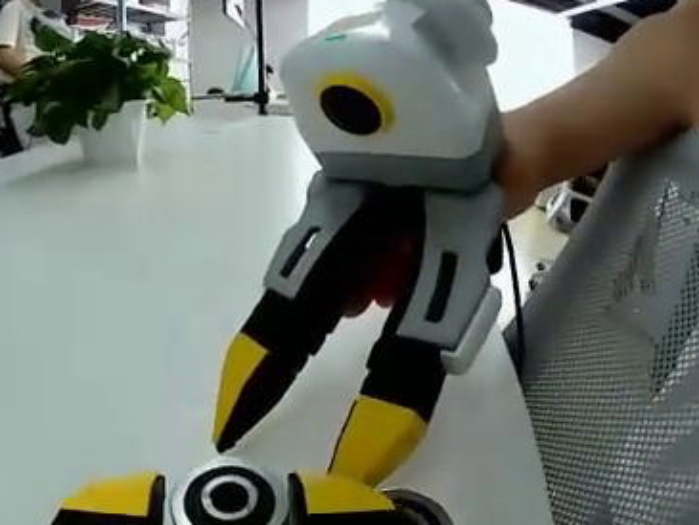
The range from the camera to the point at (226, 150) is 33.2 inches.
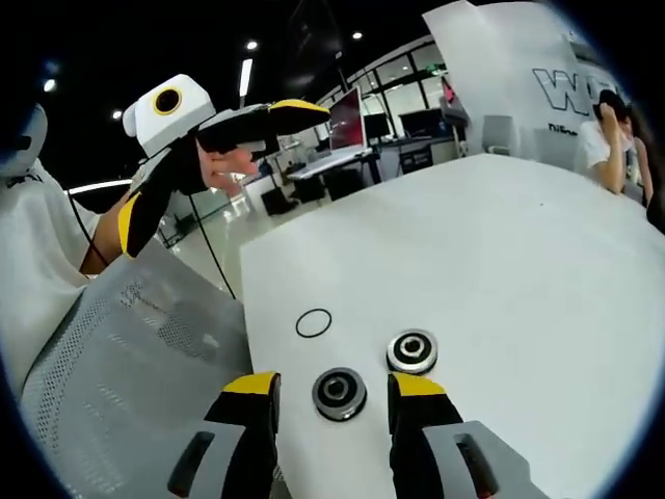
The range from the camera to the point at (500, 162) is 24.1 inches.
